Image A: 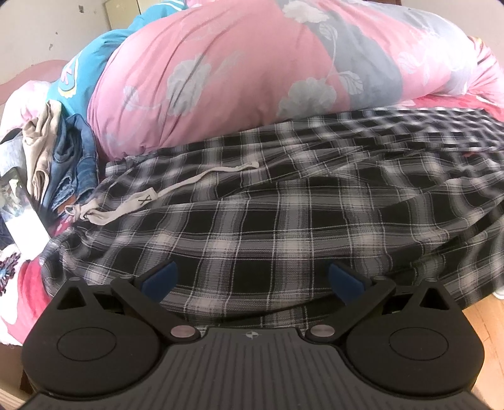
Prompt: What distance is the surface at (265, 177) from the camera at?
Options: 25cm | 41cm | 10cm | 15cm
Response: 25cm

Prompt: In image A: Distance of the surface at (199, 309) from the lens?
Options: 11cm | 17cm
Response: 17cm

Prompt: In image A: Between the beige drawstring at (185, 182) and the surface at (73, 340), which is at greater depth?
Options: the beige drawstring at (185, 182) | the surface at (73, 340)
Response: the beige drawstring at (185, 182)

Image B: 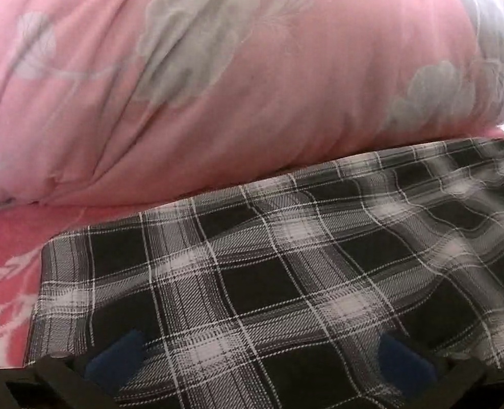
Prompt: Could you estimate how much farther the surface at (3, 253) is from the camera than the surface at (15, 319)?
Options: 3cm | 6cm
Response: 6cm

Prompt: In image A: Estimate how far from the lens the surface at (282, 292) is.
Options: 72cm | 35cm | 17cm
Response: 17cm

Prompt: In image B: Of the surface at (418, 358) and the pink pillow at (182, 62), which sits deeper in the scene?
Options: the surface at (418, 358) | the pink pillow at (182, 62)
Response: the pink pillow at (182, 62)

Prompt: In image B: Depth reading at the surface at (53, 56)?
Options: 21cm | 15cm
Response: 21cm

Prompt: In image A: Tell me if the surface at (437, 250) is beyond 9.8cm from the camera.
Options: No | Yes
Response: Yes

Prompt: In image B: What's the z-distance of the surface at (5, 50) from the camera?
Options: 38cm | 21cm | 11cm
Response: 21cm

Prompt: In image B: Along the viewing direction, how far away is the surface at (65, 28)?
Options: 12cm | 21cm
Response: 21cm

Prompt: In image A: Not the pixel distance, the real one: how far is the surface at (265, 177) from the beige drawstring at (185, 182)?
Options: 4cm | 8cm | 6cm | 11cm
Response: 11cm

